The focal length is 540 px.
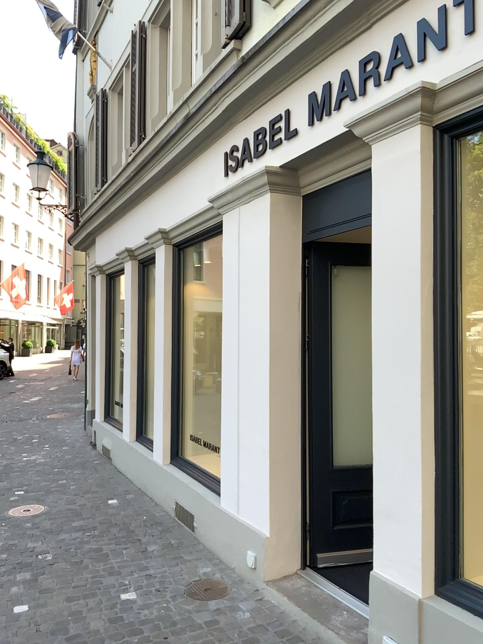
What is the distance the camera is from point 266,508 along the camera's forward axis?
348 cm

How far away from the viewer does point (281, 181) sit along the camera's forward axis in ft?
11.4

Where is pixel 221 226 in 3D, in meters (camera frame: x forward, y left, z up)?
(4.14, 0.16, 0.72)

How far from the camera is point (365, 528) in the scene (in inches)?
144

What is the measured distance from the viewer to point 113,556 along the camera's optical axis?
3.97 metres

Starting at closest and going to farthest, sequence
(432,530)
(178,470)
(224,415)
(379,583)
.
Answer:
(432,530), (379,583), (224,415), (178,470)

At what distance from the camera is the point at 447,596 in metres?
2.29

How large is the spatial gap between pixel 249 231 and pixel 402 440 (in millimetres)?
1821

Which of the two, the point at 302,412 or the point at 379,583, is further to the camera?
the point at 302,412

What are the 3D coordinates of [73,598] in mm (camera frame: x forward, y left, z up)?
(3340, 1052, -1728)

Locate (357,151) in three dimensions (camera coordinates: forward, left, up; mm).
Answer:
(3020, -643, 949)

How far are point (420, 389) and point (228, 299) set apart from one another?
1.70 meters

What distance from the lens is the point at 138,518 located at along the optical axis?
4.78 meters

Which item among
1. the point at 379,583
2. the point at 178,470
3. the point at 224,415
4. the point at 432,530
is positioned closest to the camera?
the point at 432,530

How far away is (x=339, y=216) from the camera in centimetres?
353

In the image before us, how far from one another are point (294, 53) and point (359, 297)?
65.2 inches

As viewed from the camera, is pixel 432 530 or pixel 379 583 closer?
pixel 432 530

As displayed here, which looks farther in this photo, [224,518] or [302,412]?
[224,518]

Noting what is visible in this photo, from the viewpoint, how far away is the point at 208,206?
420cm

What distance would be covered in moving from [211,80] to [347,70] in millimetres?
1430

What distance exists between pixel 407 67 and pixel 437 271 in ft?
3.04

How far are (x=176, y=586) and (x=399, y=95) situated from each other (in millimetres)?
3129

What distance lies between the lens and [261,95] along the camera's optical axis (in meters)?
3.47
